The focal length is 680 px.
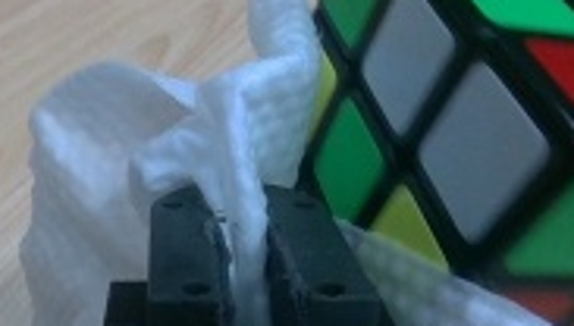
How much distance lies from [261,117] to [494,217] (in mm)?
39

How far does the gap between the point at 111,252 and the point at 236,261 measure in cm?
3.3

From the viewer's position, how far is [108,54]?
0.854 ft

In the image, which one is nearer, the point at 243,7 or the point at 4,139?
the point at 4,139

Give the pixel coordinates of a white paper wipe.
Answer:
(133, 145)

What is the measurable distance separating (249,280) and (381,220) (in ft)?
0.10

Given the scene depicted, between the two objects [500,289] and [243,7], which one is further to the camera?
[243,7]

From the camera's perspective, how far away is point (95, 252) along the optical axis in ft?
0.40

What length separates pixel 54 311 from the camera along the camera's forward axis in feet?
0.42

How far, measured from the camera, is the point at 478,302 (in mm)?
95

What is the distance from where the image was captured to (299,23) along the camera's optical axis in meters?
0.13

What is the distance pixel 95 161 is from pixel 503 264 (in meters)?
0.07

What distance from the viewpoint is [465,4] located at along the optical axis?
0.12 m

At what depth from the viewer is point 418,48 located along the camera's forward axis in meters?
0.12

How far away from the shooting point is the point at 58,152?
125 millimetres

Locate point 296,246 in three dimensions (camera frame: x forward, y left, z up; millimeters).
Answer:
(90, -1, -11)

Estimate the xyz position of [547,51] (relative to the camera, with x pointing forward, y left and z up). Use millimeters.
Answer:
(113, -38, 16)

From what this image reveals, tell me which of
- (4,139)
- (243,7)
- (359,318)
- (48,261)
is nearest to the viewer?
(359,318)
